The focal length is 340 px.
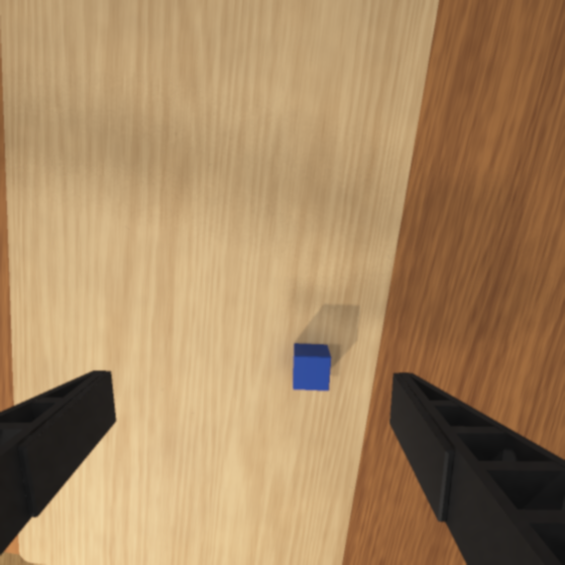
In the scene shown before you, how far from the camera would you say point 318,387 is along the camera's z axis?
224 mm

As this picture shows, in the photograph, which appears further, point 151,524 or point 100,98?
point 151,524

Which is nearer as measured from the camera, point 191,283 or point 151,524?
point 191,283

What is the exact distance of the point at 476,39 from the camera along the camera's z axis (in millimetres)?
208

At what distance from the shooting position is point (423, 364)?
0.246 m

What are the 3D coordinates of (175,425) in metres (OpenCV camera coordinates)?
(-0.082, 0.109, 0.258)

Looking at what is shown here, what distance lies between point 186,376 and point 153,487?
0.328 feet

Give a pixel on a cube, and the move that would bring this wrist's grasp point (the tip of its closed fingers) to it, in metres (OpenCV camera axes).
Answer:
(311,366), offset (0.028, 0.021, 0.120)

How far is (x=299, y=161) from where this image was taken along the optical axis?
222 millimetres

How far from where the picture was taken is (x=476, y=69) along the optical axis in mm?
211

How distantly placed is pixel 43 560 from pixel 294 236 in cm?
34.1

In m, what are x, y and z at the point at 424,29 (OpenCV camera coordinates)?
(0.087, -0.155, 0.207)

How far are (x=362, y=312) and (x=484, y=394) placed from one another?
0.367ft

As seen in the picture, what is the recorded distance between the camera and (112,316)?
244 mm

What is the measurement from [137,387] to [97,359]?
0.119ft

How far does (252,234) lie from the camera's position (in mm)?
231

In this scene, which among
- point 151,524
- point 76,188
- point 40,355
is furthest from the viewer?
point 151,524

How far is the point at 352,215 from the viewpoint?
228 mm
